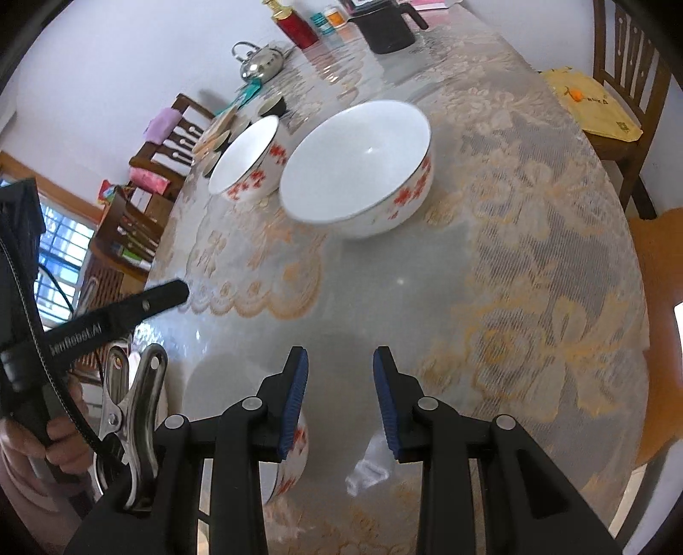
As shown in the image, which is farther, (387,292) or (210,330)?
(210,330)

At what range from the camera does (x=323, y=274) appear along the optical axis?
231mm

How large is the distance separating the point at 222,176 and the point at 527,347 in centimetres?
38.7

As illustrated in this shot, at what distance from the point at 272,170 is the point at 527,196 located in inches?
10.05

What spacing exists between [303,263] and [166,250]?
0.444 m

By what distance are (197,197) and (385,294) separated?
497 mm

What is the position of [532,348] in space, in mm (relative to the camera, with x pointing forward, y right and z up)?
(129, 118, -38)

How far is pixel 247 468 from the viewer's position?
5.1 cm

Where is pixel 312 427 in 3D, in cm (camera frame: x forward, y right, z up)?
(18.8, -2.4, -11.3)

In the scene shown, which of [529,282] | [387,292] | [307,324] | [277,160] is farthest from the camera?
[277,160]

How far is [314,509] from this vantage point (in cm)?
15.9

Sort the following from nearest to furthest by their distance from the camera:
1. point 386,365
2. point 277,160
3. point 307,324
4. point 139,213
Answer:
1. point 386,365
2. point 307,324
3. point 277,160
4. point 139,213

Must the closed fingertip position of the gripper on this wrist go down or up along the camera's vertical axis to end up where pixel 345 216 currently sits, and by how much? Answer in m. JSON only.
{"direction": "up", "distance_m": 0.079}

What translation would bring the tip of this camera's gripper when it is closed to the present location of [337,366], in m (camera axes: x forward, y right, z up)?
(0.066, -0.005, -0.025)

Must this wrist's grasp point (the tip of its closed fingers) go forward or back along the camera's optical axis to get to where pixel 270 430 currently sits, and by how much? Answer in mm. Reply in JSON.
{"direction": "back", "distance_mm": 60}

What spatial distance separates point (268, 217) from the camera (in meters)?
0.307

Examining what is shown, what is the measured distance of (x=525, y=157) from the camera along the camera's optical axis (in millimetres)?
164

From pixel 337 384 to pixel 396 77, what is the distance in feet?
1.313

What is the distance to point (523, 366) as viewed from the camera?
0.129 meters

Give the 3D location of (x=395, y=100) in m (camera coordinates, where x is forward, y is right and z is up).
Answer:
(0.269, 0.067, 0.237)

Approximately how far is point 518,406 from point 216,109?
1529mm

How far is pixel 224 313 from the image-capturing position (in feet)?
0.957

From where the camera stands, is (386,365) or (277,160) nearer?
(386,365)

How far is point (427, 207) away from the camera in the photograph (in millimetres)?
200

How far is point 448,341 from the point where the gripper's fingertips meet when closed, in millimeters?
75

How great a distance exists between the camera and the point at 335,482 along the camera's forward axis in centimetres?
16.1

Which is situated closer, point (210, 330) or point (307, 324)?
point (307, 324)
